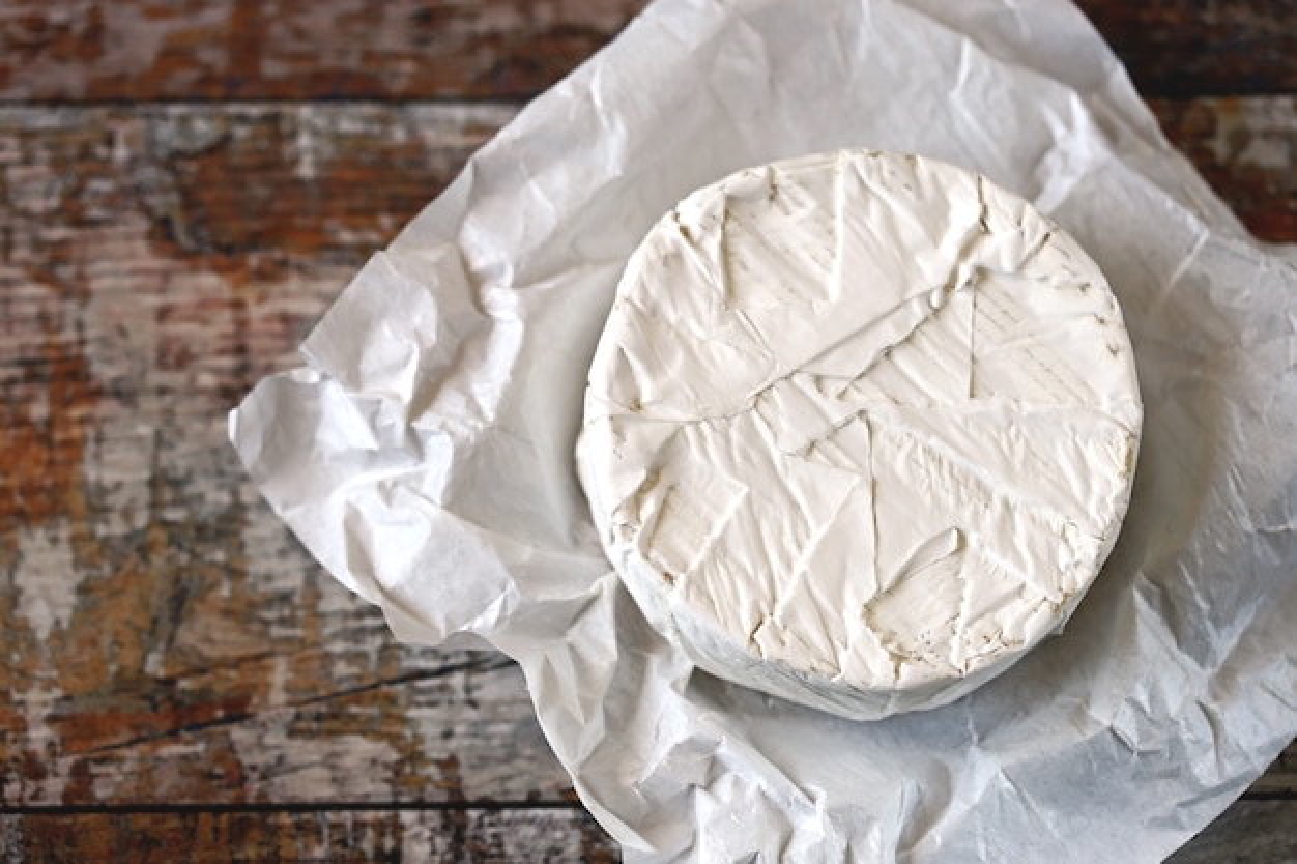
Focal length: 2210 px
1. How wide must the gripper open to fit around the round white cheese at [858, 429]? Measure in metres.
Close to 0.11 metres.
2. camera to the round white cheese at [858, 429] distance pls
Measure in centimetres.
43 centimetres.
